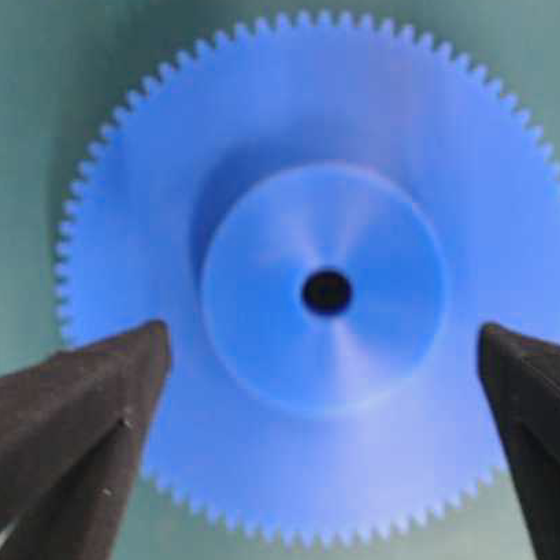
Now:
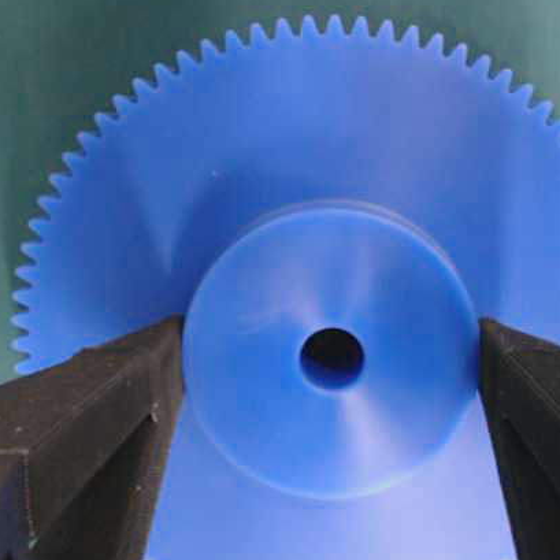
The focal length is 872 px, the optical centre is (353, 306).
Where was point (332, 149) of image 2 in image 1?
[329, 120]
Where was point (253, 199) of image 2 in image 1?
[263, 161]
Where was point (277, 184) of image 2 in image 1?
[283, 149]
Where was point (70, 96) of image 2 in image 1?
[107, 82]
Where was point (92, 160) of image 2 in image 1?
[123, 134]
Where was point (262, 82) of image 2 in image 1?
[270, 64]
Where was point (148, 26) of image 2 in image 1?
[174, 24]
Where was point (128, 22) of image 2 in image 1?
[157, 21]
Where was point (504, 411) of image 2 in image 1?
on the gripper
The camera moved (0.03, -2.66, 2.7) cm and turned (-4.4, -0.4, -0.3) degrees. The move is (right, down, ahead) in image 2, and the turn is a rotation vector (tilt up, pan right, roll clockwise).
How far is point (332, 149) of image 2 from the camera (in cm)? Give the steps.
In image 1: (329, 120)
Lens distortion: small
With the camera's turn undone = (329, 120) rotated by (4.4, 0.4, 0.3) degrees = (336, 49)
Disparity in y = 49 - 149 = -100 px
Pixels from centre = 49 - 306 = -257 px
Depth = (focal length * move down - pixels from centre * move ahead) / disparity = (872 * (-2.66) - (-257) * 2.7) / (-100) = (-2319.52 - (-693.9)) / (-100) = -1625.62 / (-100) = 16.3 cm
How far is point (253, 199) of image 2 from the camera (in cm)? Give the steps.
In image 1: (263, 161)
Lens distortion: small
With the camera's turn undone = (263, 161) rotated by (4.4, 0.4, 0.3) degrees = (269, 91)
Disparity in y = 91 - 199 = -108 px
Pixels from centre = 91 - 306 = -215 px
Depth = (focal length * move down - pixels from centre * move ahead) / disparity = (872 * (-2.66) - (-215) * 2.7) / (-108) = (-2319.52 - (-580.5)) / (-108) = -1739.02 / (-108) = 16.1 cm
